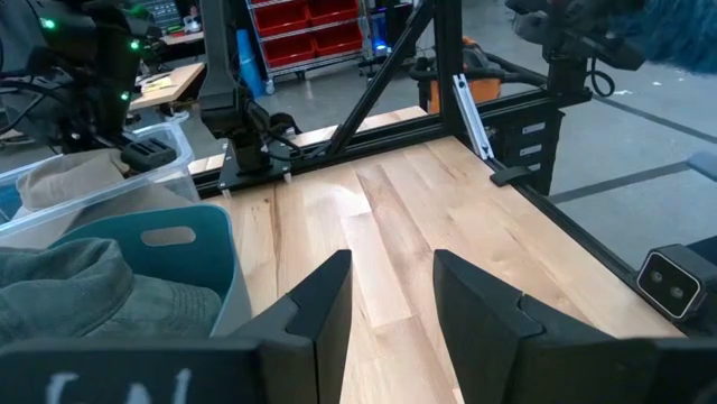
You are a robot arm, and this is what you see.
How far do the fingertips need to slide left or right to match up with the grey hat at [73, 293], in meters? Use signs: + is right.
-0.198
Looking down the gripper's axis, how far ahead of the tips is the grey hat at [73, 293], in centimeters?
10.3
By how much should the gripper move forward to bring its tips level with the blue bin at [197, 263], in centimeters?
24.5
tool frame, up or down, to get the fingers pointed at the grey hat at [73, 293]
down
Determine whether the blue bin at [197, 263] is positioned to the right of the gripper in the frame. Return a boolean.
False
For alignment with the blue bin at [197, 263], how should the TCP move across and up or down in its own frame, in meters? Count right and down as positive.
[-0.186, 0.135]
